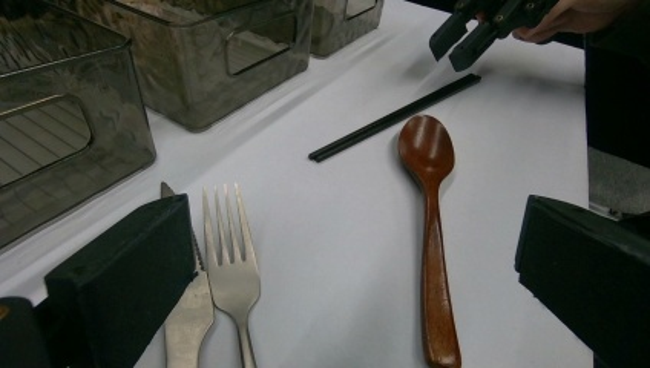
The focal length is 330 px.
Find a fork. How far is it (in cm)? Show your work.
Position in the image: (233, 273)
Opposite edges: (211, 281), (257, 273)
Apparent size = √((257 − 211)² + (281 − 273)²) = 47 px
Physical size ≈ 2.3 cm
Distance from the camera = focal length × physical size ÷ apparent size = 330 × 2.3 ÷ 47 = 16.1 cm
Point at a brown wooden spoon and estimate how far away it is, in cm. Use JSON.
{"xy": [425, 146], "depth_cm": 23.5}
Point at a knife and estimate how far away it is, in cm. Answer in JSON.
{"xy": [190, 319], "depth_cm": 14.7}
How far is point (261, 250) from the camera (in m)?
0.180
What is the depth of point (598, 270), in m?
0.063
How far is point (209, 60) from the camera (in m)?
0.216
